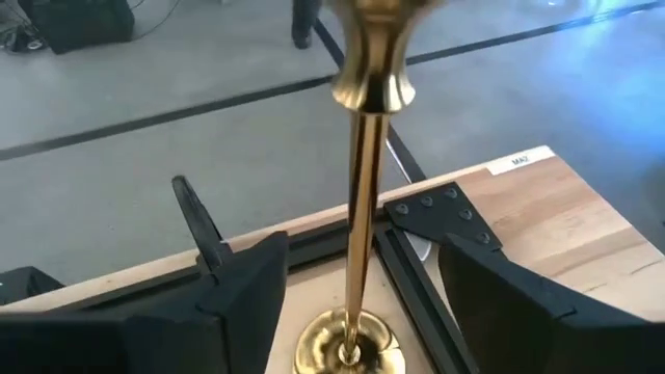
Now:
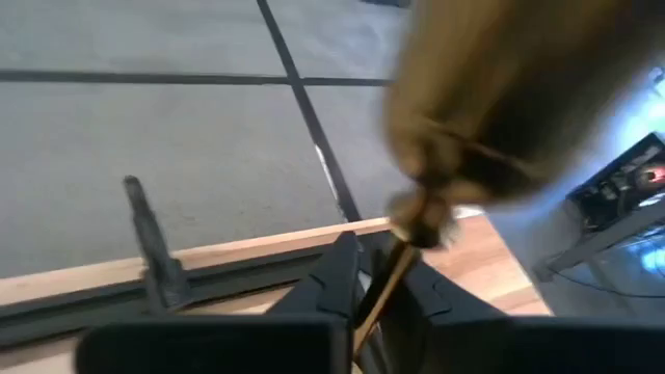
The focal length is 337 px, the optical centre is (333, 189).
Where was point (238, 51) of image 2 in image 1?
[291, 60]
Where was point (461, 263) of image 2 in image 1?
[533, 212]
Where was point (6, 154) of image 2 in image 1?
[123, 193]
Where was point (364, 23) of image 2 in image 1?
hidden
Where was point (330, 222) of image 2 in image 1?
hidden
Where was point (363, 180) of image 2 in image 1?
[435, 158]
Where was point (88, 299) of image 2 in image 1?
[155, 286]
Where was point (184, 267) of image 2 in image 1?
[232, 250]
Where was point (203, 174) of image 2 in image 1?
[278, 181]
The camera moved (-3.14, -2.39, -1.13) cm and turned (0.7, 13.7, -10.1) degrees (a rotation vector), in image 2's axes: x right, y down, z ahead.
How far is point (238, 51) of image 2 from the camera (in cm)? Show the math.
Same point in image 1: (291, 60)
Lens distortion: small
Without the rotation = (291, 60) rotated by (-0.7, -13.7, 10.1) degrees = (231, 45)
Disparity in x = 231 - 238 = -7 px, too small to triangulate
Depth by eye ≈ 172.8 cm
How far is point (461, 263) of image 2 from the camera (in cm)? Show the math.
Same point in image 1: (533, 212)
Lens distortion: small
Without the rotation = (533, 212) rotated by (-0.7, -13.7, 10.1) degrees = (430, 238)
Disparity in x = 430 - 461 = -31 px
Pixels from centre = 430 - 333 = 97 px
Depth = (focal length * move right - pixels from centre * move ahead) / disparity = (337 * (-3.14) - 97 * (-1.13)) / (-31) = (-1058.18 - (-109.61)) / (-31) = -948.57 / (-31) = 30.6 cm
